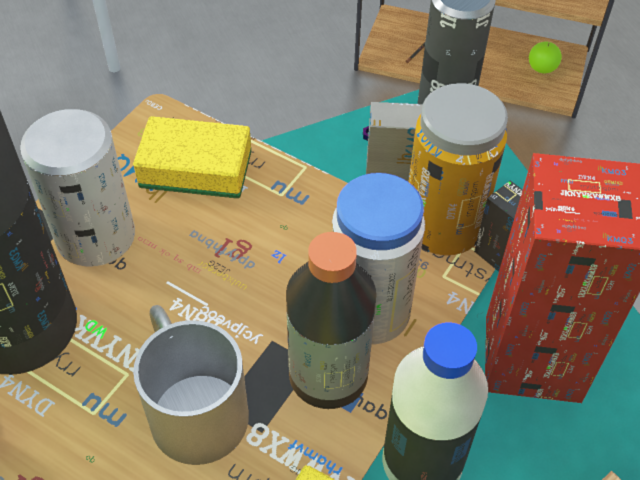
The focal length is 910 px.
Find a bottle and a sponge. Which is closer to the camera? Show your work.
Bottle: at (435, 407), depth ≈ 53.8 cm
Sponge: at (193, 157), depth ≈ 77.7 cm
Depths: 53.8 < 77.7
Closer: bottle
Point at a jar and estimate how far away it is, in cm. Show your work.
Pixel: (457, 163)
Opposite edges: (412, 158), (496, 179)
Span in pixels = √((496 − 412)² + (179 − 158)²) = 87 px
Actual span ≈ 6.5 cm
Depth = focal length × actual span / span in pixels = 910 × 6.5 / 87 = 68.0 cm
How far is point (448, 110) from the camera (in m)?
0.67
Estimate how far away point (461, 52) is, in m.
0.77
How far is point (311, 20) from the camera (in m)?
2.30
